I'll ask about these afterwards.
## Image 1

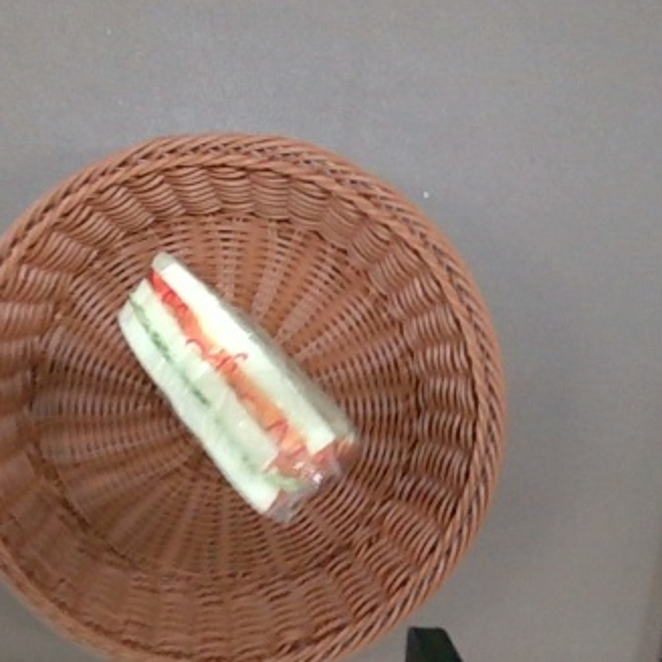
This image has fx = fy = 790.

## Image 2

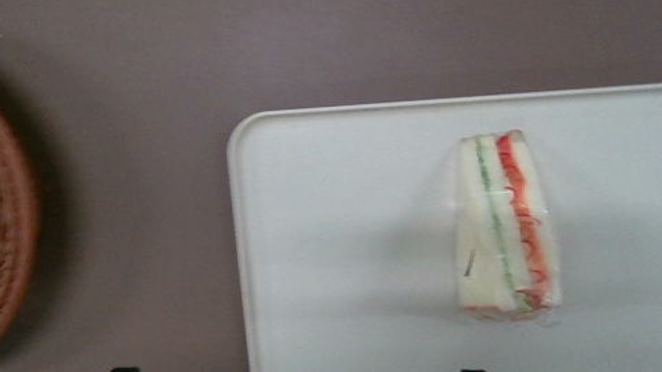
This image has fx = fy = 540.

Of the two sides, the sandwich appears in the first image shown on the left.
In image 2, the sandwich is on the right.
